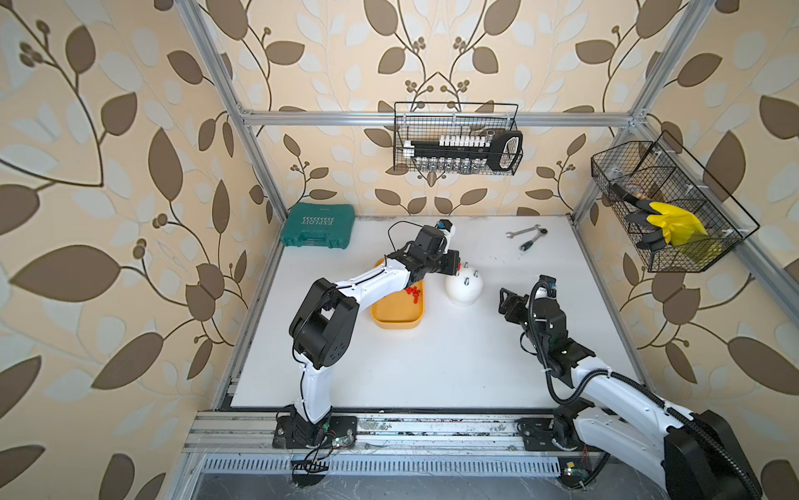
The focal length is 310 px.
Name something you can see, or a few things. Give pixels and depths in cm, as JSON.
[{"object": "socket set holder rail", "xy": [499, 150], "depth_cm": 85.2}, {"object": "silver combination wrench", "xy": [510, 234], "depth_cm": 116.9}, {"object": "green plastic tool case", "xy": [306, 225], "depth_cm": 113.9}, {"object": "yellow rubber glove", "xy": [677, 226], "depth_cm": 69.9}, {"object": "green handled ratchet wrench", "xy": [525, 246], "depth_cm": 111.5}, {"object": "black pliers in basket", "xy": [653, 239], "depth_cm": 65.0}]
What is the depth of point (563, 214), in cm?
126.4
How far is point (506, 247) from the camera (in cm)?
115.2
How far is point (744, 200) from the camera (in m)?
0.638
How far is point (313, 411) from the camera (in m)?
0.617
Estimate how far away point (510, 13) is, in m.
0.751
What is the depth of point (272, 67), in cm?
84.8
